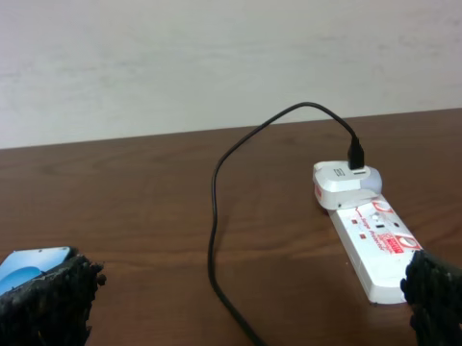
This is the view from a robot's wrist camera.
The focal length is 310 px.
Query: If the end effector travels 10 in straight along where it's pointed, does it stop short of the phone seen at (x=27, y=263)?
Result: no
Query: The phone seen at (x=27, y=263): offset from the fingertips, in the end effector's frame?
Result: 236 mm to the left, 160 mm down, 190 mm forward
